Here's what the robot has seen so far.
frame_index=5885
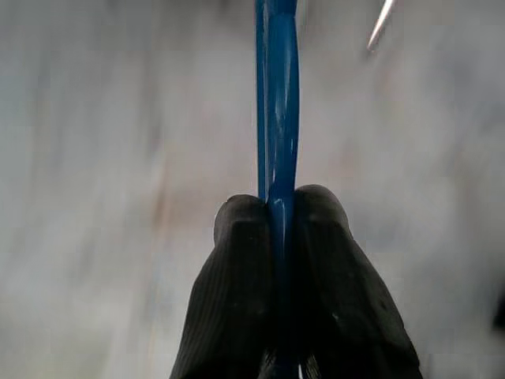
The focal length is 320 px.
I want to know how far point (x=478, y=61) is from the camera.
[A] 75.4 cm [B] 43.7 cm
[A]
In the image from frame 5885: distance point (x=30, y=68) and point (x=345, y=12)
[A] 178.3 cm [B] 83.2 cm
[B]
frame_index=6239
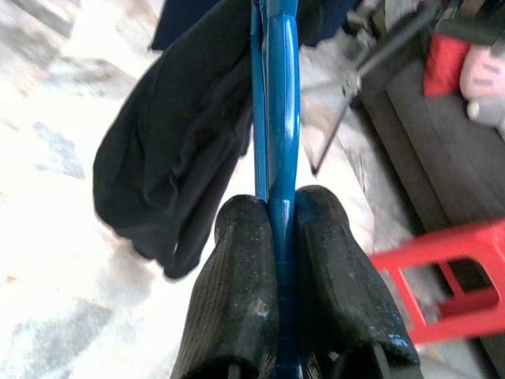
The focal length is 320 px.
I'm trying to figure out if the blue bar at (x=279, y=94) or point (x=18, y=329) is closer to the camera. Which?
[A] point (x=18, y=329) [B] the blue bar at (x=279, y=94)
[B]
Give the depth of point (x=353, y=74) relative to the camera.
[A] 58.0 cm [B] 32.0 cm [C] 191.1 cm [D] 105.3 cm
[D]
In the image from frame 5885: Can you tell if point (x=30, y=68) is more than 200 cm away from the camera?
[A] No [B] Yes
[A]
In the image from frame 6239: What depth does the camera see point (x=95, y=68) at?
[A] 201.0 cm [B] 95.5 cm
[B]
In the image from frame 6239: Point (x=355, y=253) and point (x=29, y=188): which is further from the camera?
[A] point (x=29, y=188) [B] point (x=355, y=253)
[A]
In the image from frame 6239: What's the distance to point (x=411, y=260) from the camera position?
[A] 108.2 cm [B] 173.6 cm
[A]
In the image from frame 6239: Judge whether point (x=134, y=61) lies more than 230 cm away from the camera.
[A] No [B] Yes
[A]
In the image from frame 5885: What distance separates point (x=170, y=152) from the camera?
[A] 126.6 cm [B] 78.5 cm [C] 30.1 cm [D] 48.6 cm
[B]
